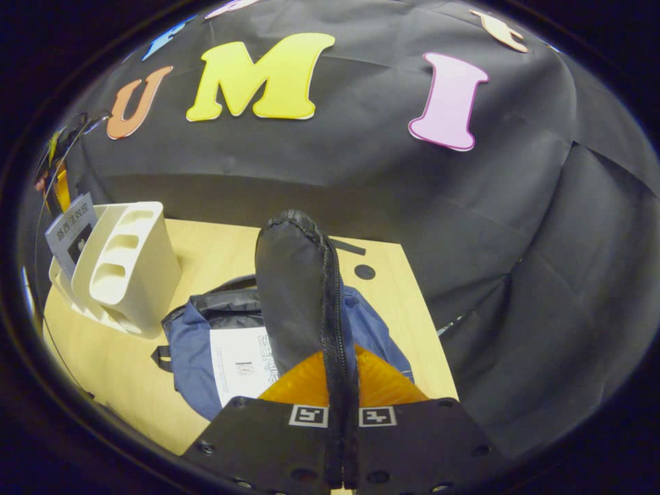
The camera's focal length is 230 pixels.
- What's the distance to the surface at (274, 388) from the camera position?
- Depth: 3.3in.
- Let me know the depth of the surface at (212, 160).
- 20.6in.
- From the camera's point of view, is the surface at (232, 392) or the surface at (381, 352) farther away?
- That would be the surface at (381, 352).
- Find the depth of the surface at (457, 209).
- It's about 22.8in away.
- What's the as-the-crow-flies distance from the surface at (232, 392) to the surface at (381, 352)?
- Estimated: 10.0in.
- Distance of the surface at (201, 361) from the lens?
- The camera is 10.8in from the surface at (201, 361).
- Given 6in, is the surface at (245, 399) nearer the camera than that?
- Yes.
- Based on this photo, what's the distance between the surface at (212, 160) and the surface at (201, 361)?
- 21.6in or so.
